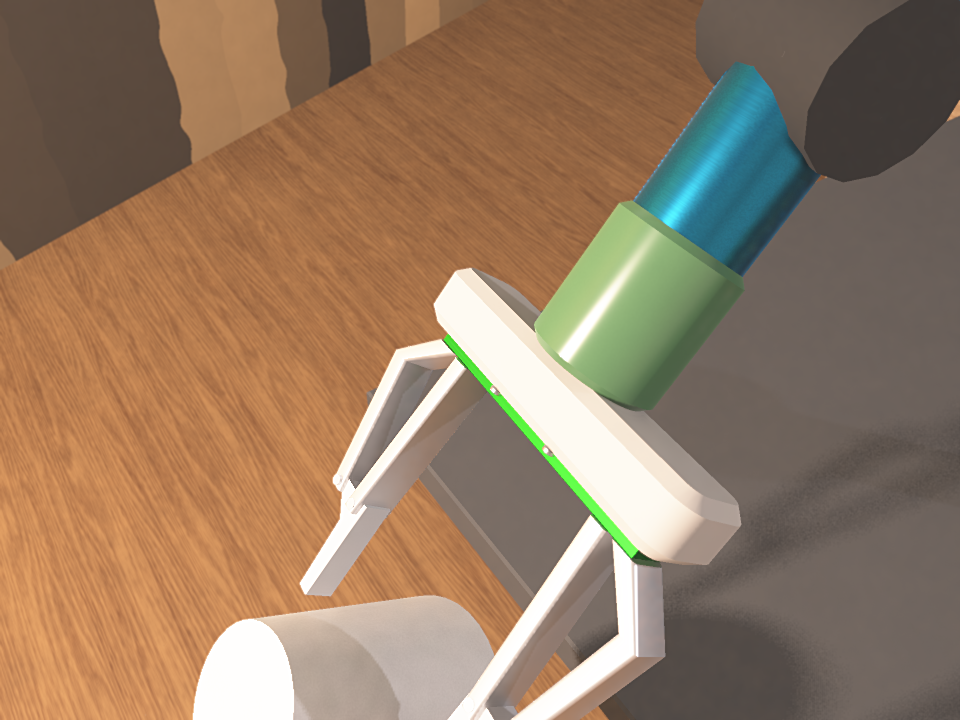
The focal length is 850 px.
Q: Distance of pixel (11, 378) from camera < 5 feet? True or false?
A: false
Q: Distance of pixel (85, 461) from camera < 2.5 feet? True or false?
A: false
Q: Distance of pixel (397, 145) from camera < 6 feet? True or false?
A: false
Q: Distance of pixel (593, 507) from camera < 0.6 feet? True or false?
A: false
